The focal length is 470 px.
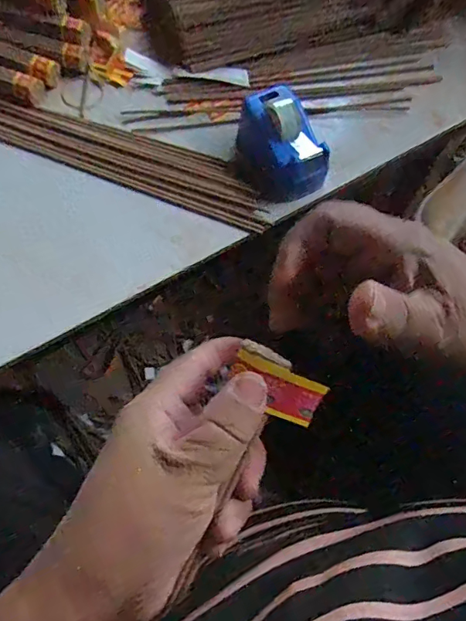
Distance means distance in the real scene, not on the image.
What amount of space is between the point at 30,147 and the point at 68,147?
36mm

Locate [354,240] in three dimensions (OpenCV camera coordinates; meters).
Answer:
(0.054, -0.031, 0.209)

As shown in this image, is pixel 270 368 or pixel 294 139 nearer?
pixel 270 368

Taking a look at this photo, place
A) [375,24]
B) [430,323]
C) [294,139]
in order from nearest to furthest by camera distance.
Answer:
[430,323]
[294,139]
[375,24]

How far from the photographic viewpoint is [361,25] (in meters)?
0.557

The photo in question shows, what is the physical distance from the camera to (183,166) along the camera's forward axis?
0.479 m

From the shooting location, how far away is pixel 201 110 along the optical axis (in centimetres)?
50.7

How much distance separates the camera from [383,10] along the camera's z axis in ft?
1.769

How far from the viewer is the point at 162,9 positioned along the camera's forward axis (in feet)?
1.732

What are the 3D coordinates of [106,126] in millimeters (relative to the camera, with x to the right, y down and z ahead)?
(-130, -189, 486)

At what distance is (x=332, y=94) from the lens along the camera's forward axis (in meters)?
0.547

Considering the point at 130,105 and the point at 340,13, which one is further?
the point at 340,13

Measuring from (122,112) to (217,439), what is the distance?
42.0cm

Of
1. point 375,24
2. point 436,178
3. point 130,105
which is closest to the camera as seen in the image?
point 130,105

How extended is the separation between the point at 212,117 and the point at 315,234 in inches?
13.42

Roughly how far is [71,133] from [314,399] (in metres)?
0.399

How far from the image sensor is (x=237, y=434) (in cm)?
18.4

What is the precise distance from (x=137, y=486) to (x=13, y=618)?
0.062 m

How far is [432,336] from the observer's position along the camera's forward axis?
0.196 metres

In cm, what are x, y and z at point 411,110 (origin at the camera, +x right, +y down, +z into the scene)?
(20.4, -22.8, 54.0)

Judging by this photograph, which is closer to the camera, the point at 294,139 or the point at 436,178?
the point at 294,139

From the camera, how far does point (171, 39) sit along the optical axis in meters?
0.529
